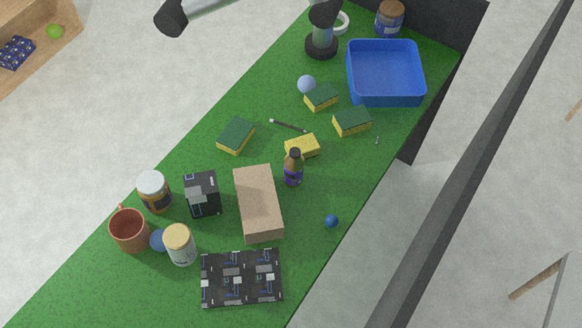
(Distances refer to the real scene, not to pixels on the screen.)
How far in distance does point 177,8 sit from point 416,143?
1.203 metres

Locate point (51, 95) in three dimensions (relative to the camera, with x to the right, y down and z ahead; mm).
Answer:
(-1159, -332, 2373)

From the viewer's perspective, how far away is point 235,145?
53.87 inches

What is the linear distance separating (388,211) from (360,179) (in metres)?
0.804

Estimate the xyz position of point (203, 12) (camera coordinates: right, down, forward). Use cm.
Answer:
(-23.9, -41.4, 133.8)

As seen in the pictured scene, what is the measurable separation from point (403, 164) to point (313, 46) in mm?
891

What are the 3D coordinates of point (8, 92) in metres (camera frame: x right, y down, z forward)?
(-1.363, -0.343, 2.362)

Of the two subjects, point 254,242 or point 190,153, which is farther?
point 190,153

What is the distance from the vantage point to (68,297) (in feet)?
3.822

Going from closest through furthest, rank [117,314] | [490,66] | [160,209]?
[117,314] < [160,209] < [490,66]

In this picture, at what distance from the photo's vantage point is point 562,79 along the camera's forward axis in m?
2.563

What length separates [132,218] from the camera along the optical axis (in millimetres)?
1242

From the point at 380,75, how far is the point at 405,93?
9.9 cm

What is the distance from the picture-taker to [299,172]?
128.2 cm

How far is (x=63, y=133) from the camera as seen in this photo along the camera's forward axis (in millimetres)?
2261

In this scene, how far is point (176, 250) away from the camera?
1.120m

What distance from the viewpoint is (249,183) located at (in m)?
1.269

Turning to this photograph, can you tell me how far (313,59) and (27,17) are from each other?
5.810 feet

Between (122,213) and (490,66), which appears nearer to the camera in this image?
(122,213)

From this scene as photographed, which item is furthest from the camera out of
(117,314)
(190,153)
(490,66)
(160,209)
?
(490,66)

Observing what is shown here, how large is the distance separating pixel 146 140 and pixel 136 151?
0.070 metres

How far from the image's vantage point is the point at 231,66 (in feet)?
8.252

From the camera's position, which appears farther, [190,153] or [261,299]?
[190,153]
